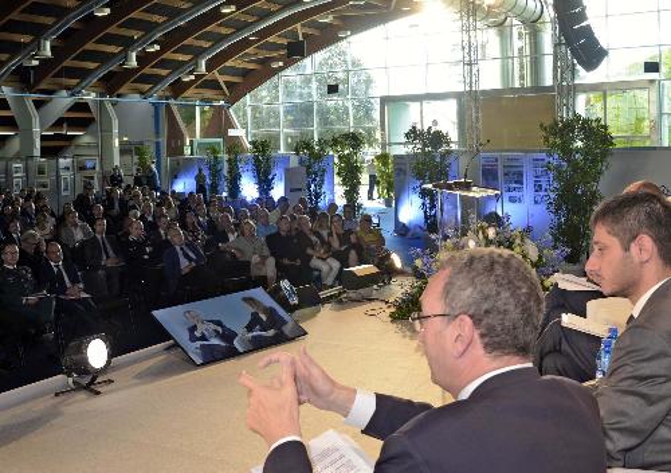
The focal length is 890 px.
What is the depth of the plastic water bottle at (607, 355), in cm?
308.6
